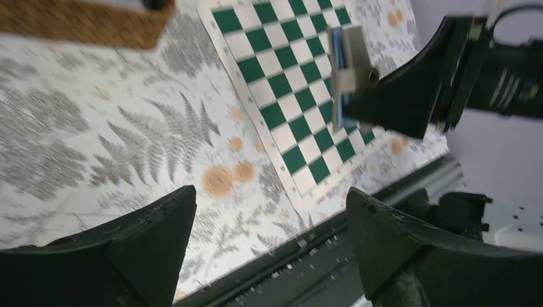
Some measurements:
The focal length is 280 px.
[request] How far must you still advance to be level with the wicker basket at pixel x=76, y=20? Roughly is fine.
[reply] Roughly 7 inches ahead of the tips.
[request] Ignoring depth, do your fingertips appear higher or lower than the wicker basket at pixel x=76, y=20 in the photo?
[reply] The fingertips are lower in the photo.
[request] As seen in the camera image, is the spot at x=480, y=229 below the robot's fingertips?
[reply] Yes.
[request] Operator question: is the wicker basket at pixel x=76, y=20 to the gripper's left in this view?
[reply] Yes.
